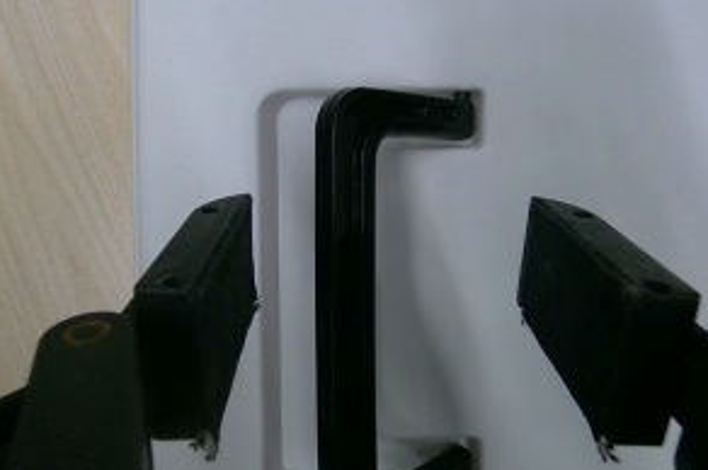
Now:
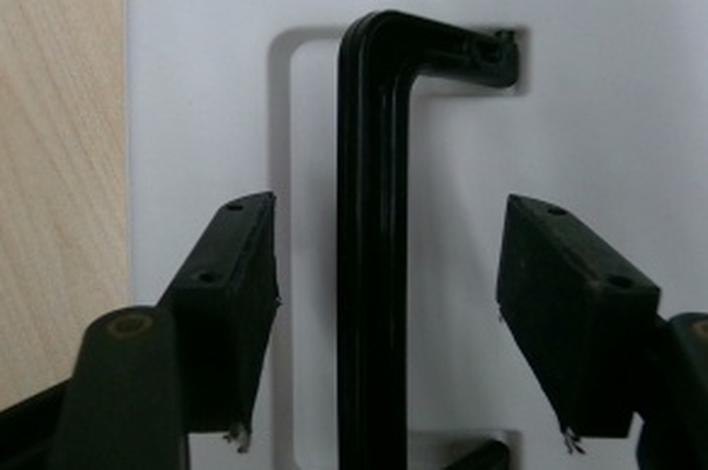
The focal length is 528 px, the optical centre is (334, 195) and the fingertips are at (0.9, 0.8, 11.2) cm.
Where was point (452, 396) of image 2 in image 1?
[417, 404]
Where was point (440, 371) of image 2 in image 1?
[410, 382]
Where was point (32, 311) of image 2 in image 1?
[38, 310]
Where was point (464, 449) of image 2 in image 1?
[430, 454]
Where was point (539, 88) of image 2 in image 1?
[493, 139]
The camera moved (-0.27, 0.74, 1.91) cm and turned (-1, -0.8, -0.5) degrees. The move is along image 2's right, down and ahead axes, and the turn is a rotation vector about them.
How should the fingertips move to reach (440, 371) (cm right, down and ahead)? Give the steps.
Match in image 1: (410, 382)
Lens distortion: small
Without the rotation = (410, 382) rotated by (1, 0.8, 0.5) degrees = (415, 373)
Disparity in x = 415 - 440 = -25 px
Pixels from centre = 415 - 334 = 81 px
Depth = (focal length * move right - pixels from centre * move ahead) / disparity = (528 * (-0.27) - 81 * 1.91) / (-25) = (-142.56 - 154.71) / (-25) = -297.27 / (-25) = 11.9 cm
Right of the camera = (x - centre x) * depth / focal length = (440 - 334) * 11.9 / 528 = 2.4 cm
Down from the camera = (y - centre y) * depth / focal length = (371 - 195) * 11.9 / 528 = 4.0 cm
Offset = (right, down, depth) - fingertips = (2.4, 4.0, 11.9) - (0.9, 0.8, 11.2) = (1.5, 3.2, 0.7) cm
Between the fingers? no
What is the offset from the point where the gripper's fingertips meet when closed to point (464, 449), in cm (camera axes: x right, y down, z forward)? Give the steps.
Match in image 1: (430, 454)
Lens distortion: small
Without the rotation = (430, 454) rotated by (1, 0.8, 0.5) degrees = (435, 444)
Disparity in x = 435 - 464 = -29 px
Pixels from centre = 435 - 334 = 101 px
Depth = (focal length * move right - pixels from centre * move ahead) / disparity = (528 * (-0.27) - 101 * 1.91) / (-29) = (-142.56 - 192.91) / (-29) = -335.47 / (-29) = 11.6 cm
Right of the camera = (x - centre x) * depth / focal length = (464 - 334) * 11.6 / 528 = 2.9 cm
Down from the camera = (y - centre y) * depth / focal length = (449 - 195) * 11.6 / 528 = 5.6 cm
Offset = (right, down, depth) - fingertips = (2.9, 5.6, 11.6) - (0.9, 0.8, 11.2) = (2.0, 4.8, 0.4) cm
Between the fingers? no
